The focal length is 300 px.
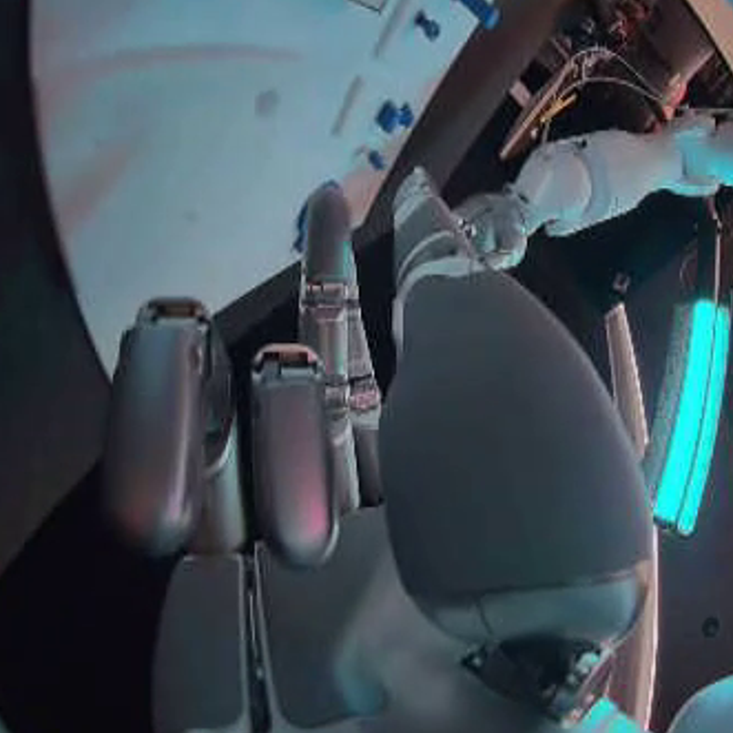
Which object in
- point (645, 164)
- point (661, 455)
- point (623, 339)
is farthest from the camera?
point (623, 339)

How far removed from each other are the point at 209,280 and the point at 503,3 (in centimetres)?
42.4

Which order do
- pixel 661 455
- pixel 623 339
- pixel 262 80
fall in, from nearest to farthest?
pixel 262 80, pixel 661 455, pixel 623 339

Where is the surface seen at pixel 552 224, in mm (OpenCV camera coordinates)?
(254, -154, 338)

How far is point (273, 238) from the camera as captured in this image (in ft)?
0.951

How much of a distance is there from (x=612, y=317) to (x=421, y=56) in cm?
302.5

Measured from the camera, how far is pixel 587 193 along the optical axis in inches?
11.81

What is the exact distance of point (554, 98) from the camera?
117.8 centimetres

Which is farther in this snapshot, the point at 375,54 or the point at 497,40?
the point at 497,40

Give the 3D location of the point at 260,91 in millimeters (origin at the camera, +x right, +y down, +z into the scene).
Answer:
(-70, -131, 147)

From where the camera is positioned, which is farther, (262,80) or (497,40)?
(497,40)

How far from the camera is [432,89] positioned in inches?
11.79

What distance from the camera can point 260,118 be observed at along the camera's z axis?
0.163m

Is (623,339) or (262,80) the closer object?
(262,80)

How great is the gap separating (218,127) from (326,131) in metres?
0.111

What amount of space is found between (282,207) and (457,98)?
0.330 meters

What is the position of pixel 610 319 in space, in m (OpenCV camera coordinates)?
(2.317, -0.308, 2.225)

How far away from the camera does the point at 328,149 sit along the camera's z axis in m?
0.248

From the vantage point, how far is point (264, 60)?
0.431ft

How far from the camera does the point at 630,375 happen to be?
182.0 cm

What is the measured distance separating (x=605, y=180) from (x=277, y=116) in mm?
414

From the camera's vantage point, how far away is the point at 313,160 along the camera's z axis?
0.244m

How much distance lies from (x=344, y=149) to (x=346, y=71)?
0.083 m
